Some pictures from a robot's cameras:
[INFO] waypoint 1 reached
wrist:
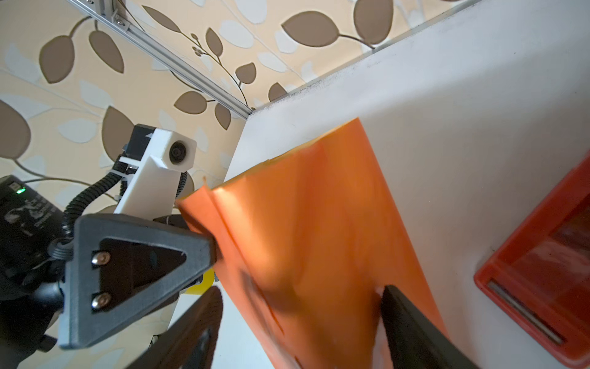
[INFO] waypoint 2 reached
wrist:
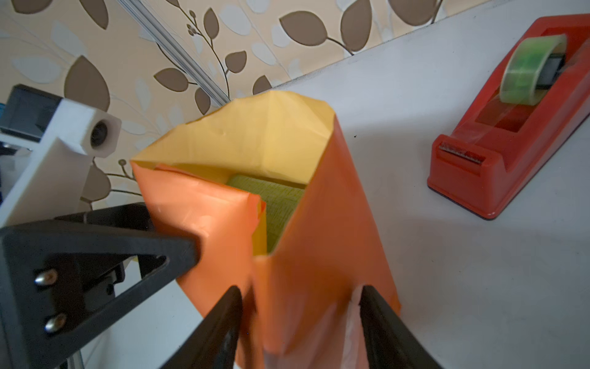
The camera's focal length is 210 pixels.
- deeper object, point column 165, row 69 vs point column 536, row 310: point column 165, row 69
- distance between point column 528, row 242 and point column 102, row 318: 27.7 cm
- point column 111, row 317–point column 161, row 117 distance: 68.9 cm
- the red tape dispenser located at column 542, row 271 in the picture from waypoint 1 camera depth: 11.3 cm
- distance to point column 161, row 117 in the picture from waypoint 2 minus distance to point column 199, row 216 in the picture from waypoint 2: 52.7 cm
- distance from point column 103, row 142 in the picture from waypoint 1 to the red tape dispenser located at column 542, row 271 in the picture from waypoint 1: 79.3 cm
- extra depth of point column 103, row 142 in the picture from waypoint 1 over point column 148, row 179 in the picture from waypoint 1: 34.7 cm
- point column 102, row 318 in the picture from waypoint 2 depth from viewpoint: 10.3 cm
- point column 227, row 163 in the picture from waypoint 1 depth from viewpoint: 75.9 cm
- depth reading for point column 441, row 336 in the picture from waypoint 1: 6.1 cm
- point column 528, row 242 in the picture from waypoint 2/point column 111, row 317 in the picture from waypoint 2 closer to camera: point column 111, row 317 in the picture from waypoint 2
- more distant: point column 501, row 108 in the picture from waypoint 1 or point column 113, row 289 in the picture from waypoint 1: point column 501, row 108 in the picture from waypoint 1
